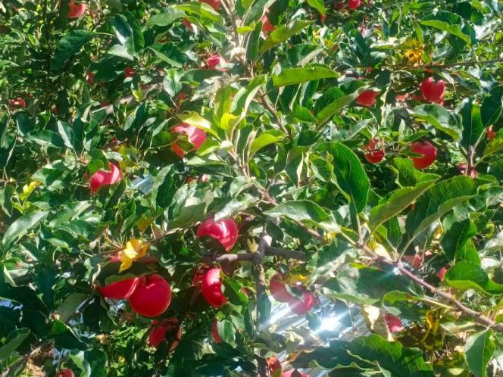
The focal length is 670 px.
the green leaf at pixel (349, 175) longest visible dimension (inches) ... 3
